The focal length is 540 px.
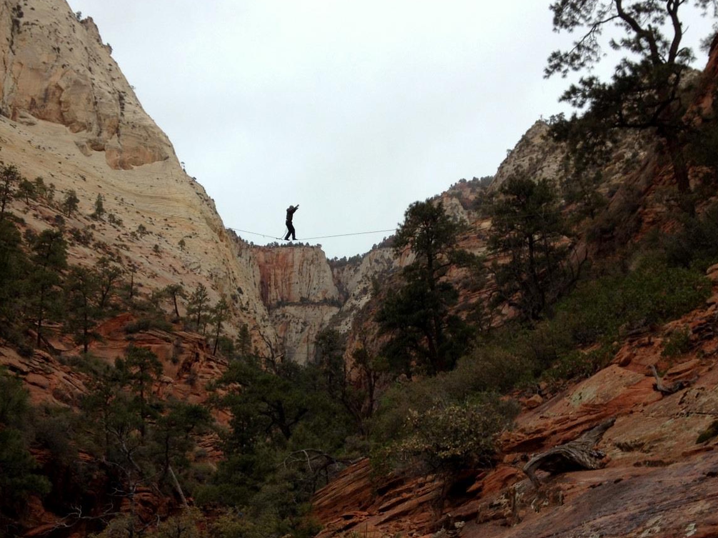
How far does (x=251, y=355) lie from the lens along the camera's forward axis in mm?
41668

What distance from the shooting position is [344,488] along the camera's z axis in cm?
1191

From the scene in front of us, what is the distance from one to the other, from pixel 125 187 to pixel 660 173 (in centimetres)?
5704

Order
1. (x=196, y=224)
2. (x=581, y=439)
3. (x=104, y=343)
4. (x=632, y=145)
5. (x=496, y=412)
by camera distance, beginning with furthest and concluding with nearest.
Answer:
(x=196, y=224) > (x=632, y=145) > (x=104, y=343) > (x=496, y=412) > (x=581, y=439)

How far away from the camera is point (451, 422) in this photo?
7.66 meters

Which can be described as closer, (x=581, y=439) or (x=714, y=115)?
(x=581, y=439)

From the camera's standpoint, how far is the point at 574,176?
20524 millimetres

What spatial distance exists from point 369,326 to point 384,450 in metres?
31.1

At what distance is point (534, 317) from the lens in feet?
66.1

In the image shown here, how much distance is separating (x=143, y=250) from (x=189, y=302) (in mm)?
10116

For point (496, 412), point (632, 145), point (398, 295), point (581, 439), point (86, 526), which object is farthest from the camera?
point (632, 145)

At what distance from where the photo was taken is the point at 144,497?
57.0 feet

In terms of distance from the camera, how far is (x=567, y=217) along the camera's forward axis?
3007cm

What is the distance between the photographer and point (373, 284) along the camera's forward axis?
5173 centimetres

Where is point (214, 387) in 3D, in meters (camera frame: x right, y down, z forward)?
(-6.74, 5.57, 24.51)

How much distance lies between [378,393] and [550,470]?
3107cm

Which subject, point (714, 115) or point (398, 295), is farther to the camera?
point (398, 295)

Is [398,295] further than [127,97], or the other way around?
[127,97]

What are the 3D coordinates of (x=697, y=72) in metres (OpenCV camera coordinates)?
(15.26, -8.83, 25.51)

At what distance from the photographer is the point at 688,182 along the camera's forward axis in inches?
635

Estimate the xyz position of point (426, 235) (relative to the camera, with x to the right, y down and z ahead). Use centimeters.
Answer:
(268, -132, 2187)

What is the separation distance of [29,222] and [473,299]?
3239cm

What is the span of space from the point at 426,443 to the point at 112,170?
65.4 m
